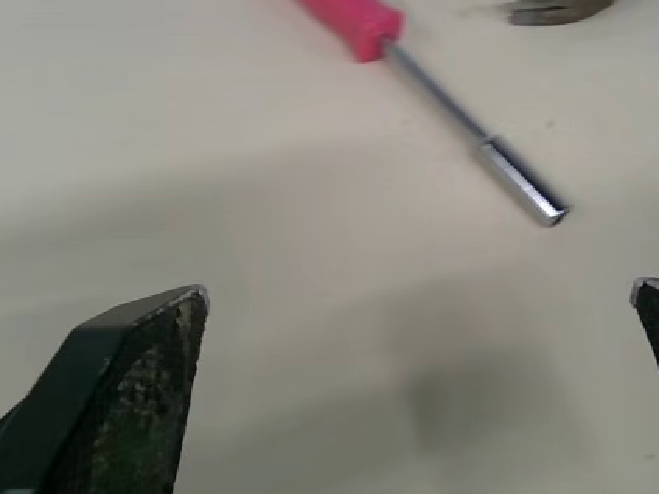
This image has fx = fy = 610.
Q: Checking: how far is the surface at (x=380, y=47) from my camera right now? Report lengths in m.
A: 0.193 m from the camera.
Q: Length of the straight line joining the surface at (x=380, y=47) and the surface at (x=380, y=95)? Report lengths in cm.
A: approx 1.9 cm
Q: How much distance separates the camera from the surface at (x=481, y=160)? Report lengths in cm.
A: 17.4 cm from the camera.
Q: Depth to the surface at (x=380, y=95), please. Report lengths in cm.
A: Approximately 18.5 cm.
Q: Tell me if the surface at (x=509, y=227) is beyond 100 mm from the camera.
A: Yes
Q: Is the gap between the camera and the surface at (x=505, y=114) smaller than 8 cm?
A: No
